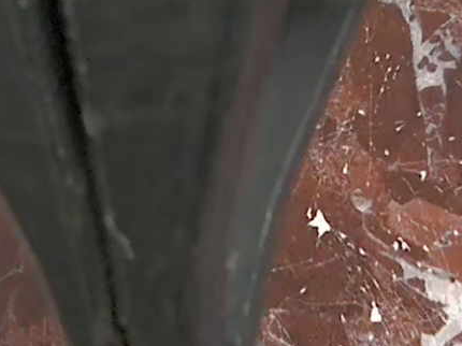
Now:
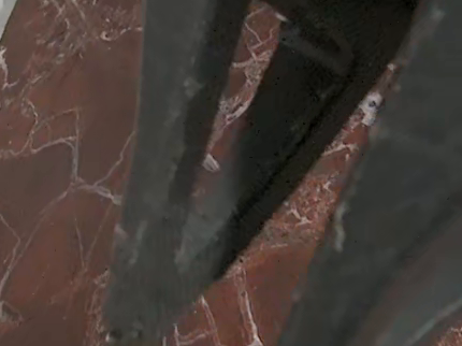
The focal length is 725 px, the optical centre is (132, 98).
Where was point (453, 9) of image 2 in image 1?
moved
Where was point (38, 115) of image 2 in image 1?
out of view
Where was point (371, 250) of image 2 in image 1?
moved
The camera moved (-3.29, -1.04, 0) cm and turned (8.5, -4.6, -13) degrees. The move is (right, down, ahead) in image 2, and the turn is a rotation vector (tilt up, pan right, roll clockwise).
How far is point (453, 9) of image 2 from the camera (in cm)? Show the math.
Same point in image 1: it moved, so can't triangulate
Depth by eye ≈ 7.9 cm
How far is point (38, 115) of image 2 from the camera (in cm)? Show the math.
Same point in image 1: out of view, so can't triangulate
Depth by eye ≈ 62.2 cm
